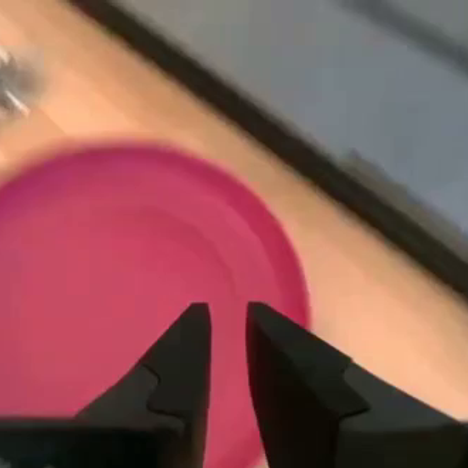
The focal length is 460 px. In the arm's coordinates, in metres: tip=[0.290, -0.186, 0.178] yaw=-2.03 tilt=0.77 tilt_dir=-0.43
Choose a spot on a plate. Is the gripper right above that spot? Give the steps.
Plate: pixel (94, 297)
Where the gripper would land: (204, 411)
Gap right in the picture ≈ -0.074 m
Gap up in the picture ≈ 0.074 m
Picture right, in the arm's axes = (cos(yaw), sin(yaw)) = (cos(-2.03), sin(-2.03)) = (-0.443, -0.896)
Picture up, in the arm's axes = (-sin(yaw), cos(yaw)) = (0.896, -0.443)
Move = gap right × picture right + gap up × picture up = -0.074 × (-0.443, -0.896) + 0.074 × (0.896, -0.443) = (0.099, 0.034) m
New position = tip + move = (0.290, -0.186) + (0.099, 0.034) = (0.389, -0.152) m
Length of the move = √(0.099² + 0.034²) = 0.105 m
Lined up (within 0.02 m)? 0.105 ≥ 0.02, so no
